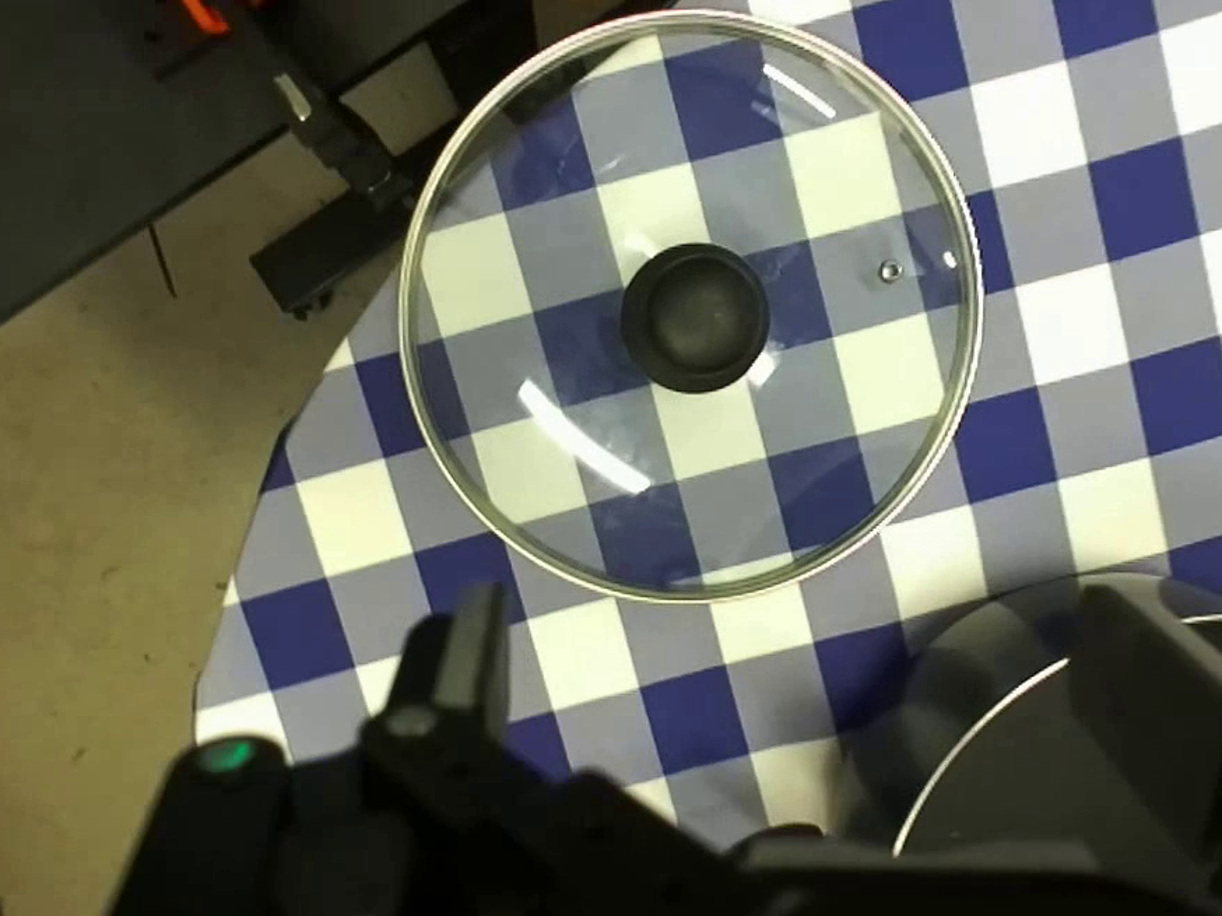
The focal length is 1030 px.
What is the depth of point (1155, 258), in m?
0.45
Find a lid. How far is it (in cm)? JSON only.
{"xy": [694, 277], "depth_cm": 40.2}
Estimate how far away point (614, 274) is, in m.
0.45
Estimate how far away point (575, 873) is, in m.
0.09
